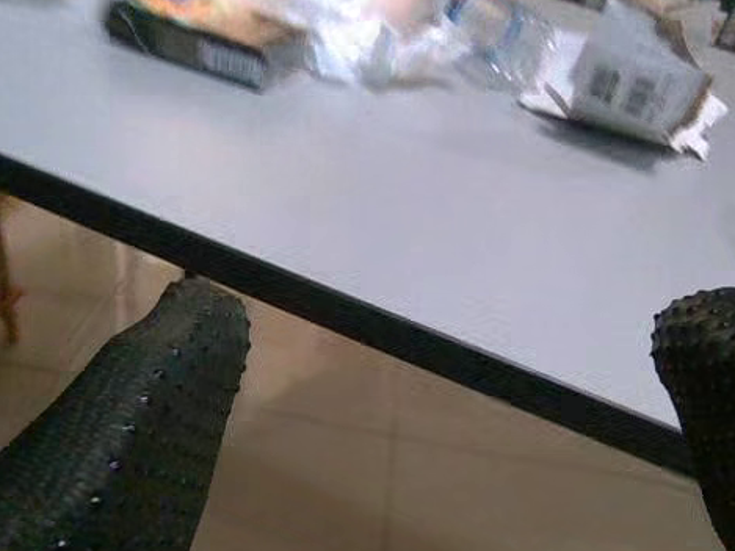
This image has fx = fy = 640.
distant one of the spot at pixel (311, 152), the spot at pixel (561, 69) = spot at pixel (561, 69)
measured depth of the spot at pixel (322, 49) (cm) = 35.4
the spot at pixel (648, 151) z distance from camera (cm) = 34.4
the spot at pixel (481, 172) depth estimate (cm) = 29.1
